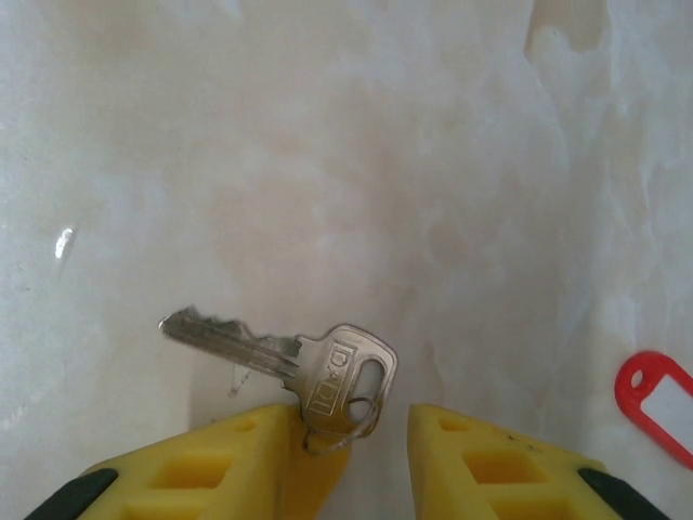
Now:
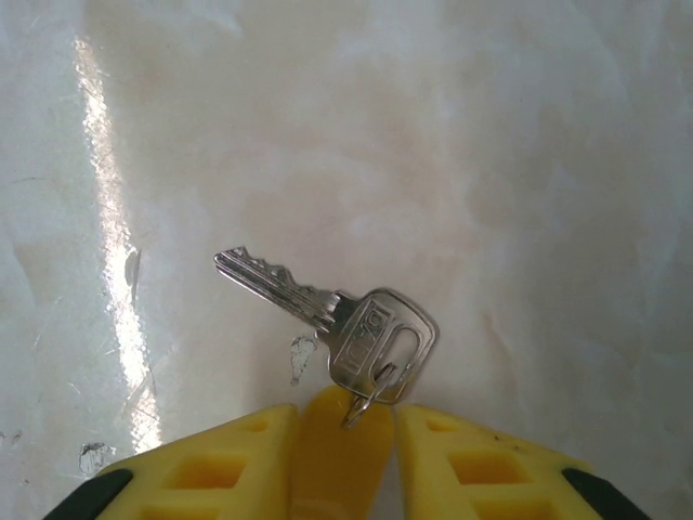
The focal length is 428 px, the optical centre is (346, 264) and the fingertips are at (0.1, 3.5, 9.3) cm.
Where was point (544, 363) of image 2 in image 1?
[472, 397]
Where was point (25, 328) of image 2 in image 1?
out of view
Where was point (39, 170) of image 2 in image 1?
out of view
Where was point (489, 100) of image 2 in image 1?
[463, 147]
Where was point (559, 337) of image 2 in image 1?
[487, 374]
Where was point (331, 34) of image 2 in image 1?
[332, 47]
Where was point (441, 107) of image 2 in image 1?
[420, 144]
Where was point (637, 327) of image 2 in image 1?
[548, 374]
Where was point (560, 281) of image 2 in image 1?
[495, 323]
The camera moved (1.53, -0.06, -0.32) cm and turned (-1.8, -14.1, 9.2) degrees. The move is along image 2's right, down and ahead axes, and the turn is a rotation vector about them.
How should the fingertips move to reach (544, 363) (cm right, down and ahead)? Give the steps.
Match in image 1: (472, 397)
Lens distortion: small
With the camera's turn undone = (472, 397) rotated by (1.8, 14.1, -9.2) degrees = (618, 364)
Disparity in x = 618 - 544 = 74 px
Pixels from centre = 618 - 346 = 272 px
Depth = (focal length · move right - pixels from centre · move ahead) / disparity = (428 · 1.53 - 272 · (-0.32)) / 74 = (654.84 - (-87.04)) / 74 = 741.88 / 74 = 10.0 cm
Right of the camera = (x - centre x) · depth / focal length = (544 - 346) · 10.0 / 428 = 4.6 cm
Down from the camera = (y - centre y) · depth / focal length = (363 - 264) · 10.0 / 428 = 2.3 cm
From the fingertips = (right, down, depth) - fingertips = (4.6, 2.3, 10.0) - (0.1, 3.5, 9.3) = (4.5, -1.2, 0.7) cm
Would closing now pinch that exact spot? maybe
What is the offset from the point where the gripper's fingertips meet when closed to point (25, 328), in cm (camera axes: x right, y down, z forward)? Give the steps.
Match in image 1: out of view, so can't triangulate
Depth by eye ≈ 9.7 cm
Right of the camera = (x - centre x) · depth / focal length = (25 - 346) · 9.7 / 428 = -7.3 cm
Down from the camera = (y - centre y) · depth / focal length = (328 - 264) · 9.7 / 428 = 1.5 cm
From the fingertips = (right, down, depth) - fingertips = (-7.3, 1.5, 9.7) - (0.1, 3.5, 9.3) = (-7.4, -2.0, 0.4) cm
Would closing now pinch that exact spot? no
